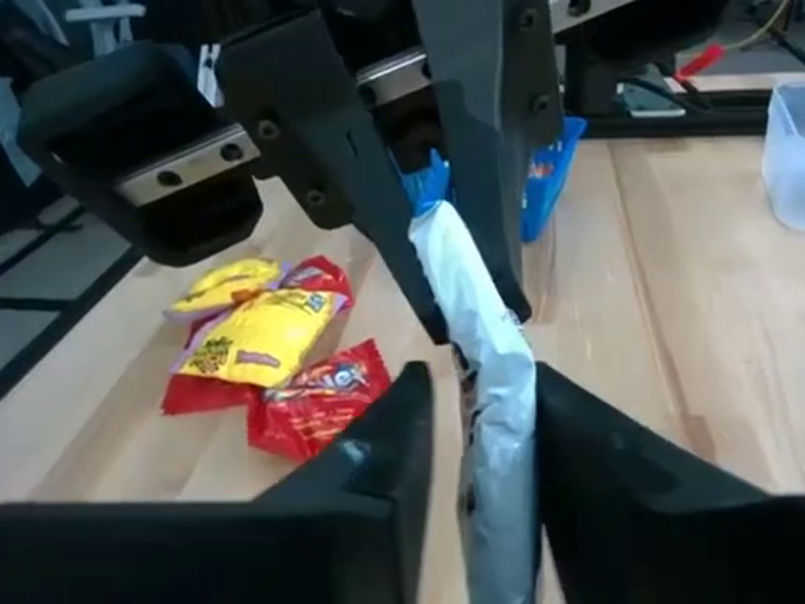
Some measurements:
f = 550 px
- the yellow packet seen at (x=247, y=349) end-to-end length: 8.8 cm
